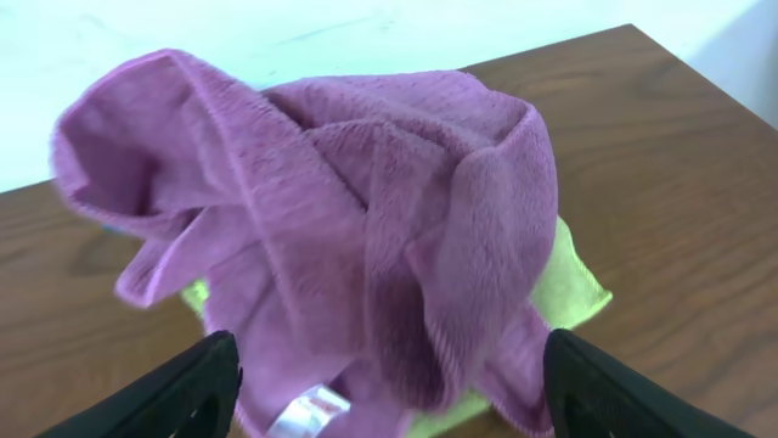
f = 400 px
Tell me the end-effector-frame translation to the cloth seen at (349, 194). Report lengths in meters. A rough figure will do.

left 0.02 meters; up 0.01 meters; forward 0.09 meters

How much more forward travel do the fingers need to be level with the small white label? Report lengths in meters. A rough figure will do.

approximately 0.06 meters

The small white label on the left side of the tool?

yep

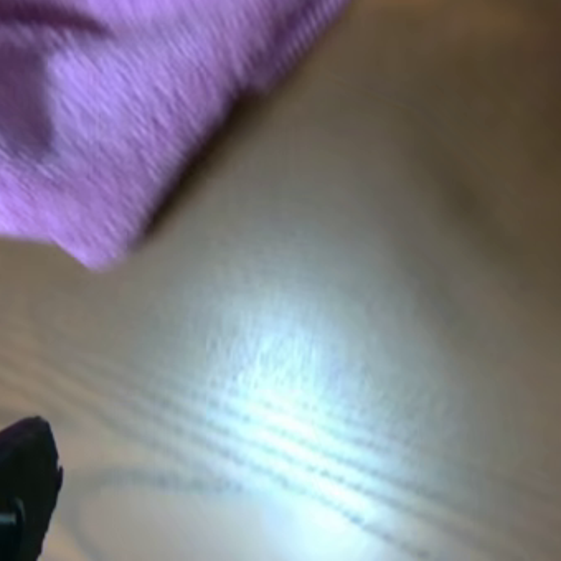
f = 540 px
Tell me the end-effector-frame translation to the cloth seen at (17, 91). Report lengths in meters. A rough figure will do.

left 0.11 meters; up 0.05 meters; forward 0.14 meters

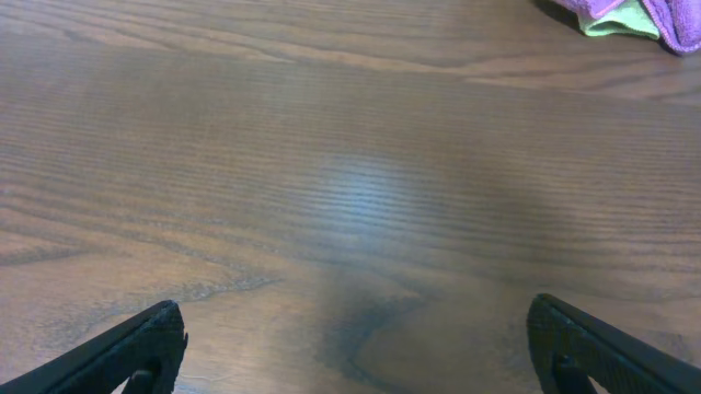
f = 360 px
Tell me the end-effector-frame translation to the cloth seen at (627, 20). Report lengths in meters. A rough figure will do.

right 0.24 meters; up 0.08 meters; forward 0.26 meters

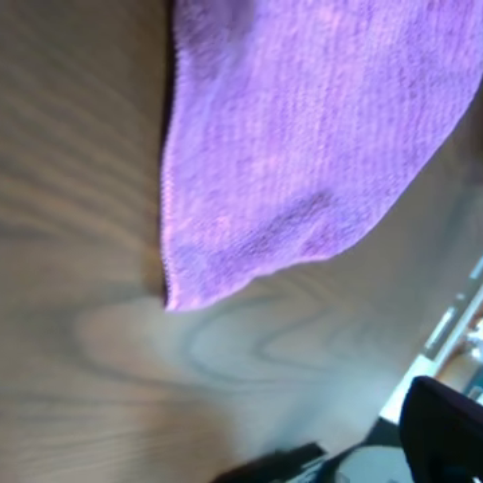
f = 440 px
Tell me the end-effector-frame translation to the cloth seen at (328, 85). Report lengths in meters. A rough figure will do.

right 0.07 meters; up 0.05 meters; forward 0.18 meters

